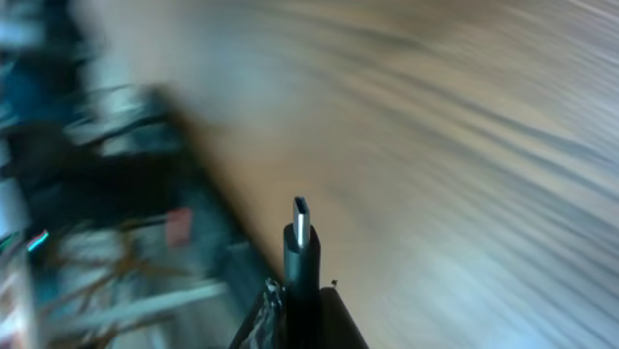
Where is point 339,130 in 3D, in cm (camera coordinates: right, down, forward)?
(2.2, -3.2, 30.9)

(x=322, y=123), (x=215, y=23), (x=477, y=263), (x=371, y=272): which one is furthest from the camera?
(x=215, y=23)

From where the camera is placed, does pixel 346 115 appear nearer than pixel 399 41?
No

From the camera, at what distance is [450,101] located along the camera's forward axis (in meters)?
0.241

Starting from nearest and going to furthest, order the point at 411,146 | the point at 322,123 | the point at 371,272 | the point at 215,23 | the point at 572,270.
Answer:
the point at 572,270, the point at 411,146, the point at 371,272, the point at 322,123, the point at 215,23

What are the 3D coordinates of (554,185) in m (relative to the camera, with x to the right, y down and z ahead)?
(0.115, 0.005, 0.200)

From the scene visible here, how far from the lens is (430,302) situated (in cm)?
25.3

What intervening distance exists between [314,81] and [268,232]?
137mm

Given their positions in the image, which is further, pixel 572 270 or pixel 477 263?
pixel 477 263

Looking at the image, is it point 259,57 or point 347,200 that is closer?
point 347,200

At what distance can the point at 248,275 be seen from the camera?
0.364m

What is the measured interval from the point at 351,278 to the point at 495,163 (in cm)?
13.0

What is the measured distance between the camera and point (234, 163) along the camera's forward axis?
42.2 cm

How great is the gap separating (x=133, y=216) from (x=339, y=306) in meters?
0.354

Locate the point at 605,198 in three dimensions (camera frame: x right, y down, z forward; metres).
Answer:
(0.128, 0.011, 0.185)

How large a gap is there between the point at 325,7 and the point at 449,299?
222 mm

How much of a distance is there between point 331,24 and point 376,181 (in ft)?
0.405

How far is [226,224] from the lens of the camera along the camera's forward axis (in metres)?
0.384

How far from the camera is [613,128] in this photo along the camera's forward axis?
181 mm

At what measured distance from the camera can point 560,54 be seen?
196 millimetres

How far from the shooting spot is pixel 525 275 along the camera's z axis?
0.212m

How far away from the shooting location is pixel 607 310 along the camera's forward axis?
0.609 feet

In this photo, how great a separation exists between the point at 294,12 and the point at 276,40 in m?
0.031
